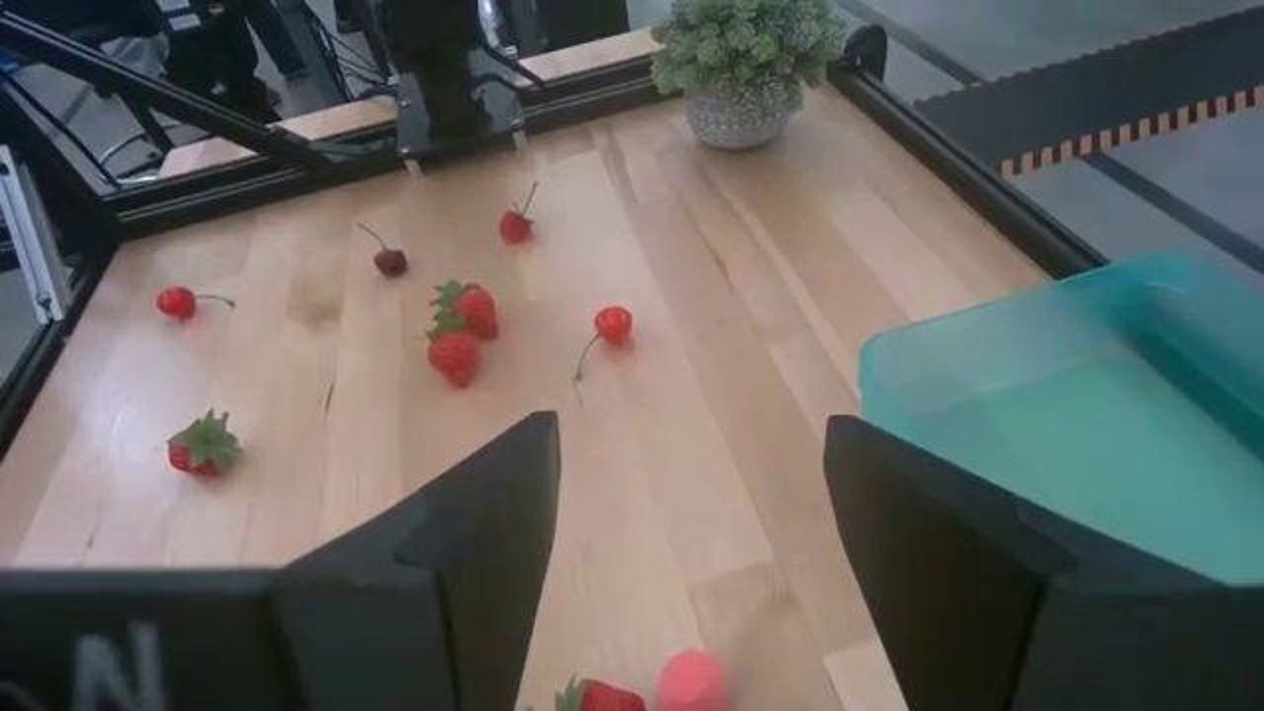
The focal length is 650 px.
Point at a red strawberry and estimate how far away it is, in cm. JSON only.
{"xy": [455, 344], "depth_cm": 41.4}
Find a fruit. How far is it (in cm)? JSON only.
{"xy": [204, 451], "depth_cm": 38.5}
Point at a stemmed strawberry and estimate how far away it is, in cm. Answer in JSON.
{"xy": [516, 226], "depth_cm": 51.9}
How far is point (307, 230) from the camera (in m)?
0.585
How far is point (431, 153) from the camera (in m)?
0.603
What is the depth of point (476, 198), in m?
0.579
